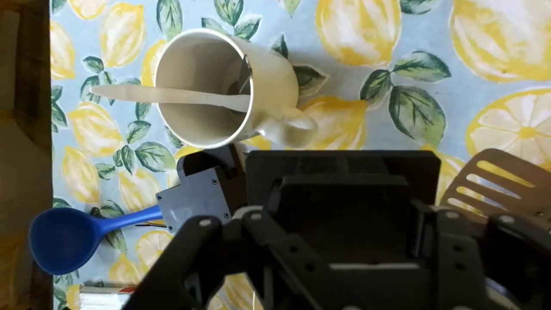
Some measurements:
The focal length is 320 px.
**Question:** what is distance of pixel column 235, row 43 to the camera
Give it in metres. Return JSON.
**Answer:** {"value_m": 0.211}

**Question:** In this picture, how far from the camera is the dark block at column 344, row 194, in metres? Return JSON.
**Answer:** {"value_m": 0.134}

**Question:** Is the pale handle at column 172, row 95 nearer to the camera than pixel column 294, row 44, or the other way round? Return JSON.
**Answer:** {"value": "pale handle at column 172, row 95"}

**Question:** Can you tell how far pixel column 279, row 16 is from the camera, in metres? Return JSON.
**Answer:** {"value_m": 0.298}

